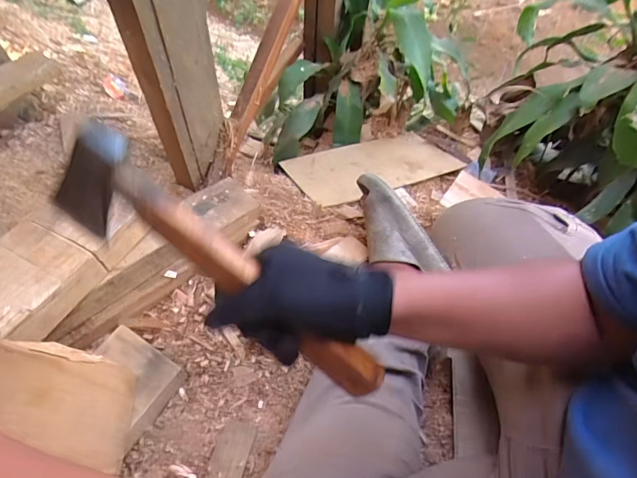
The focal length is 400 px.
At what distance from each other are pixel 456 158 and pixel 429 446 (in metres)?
0.675

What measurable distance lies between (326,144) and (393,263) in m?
0.565

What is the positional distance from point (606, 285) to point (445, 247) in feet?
1.051

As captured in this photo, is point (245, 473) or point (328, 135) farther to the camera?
point (328, 135)

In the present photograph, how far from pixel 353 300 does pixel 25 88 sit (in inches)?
40.66

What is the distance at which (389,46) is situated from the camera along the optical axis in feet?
3.350

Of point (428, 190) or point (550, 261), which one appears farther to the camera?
point (428, 190)

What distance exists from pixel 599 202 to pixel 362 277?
0.646m

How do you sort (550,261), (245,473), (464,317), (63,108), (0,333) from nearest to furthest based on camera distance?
1. (464,317)
2. (550,261)
3. (0,333)
4. (245,473)
5. (63,108)

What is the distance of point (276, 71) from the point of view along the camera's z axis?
104.6cm

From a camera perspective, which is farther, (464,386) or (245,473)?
(464,386)

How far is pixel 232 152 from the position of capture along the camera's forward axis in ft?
2.424

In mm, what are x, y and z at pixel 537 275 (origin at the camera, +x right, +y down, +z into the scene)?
(201, 33, 370)

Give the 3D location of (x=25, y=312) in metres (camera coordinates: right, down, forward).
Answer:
(-0.340, 0.085, 0.467)

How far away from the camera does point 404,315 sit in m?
0.336

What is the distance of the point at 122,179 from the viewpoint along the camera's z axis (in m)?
0.311

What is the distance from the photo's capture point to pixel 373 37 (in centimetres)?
96.8

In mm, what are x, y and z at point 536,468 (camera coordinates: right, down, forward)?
(215, 227, 398)

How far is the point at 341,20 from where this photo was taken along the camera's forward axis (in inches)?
41.40

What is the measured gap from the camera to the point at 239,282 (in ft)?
1.101

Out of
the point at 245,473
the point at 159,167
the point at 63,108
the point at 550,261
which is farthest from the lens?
the point at 63,108

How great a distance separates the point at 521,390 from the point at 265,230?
0.448 m

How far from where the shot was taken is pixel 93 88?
116.1 centimetres
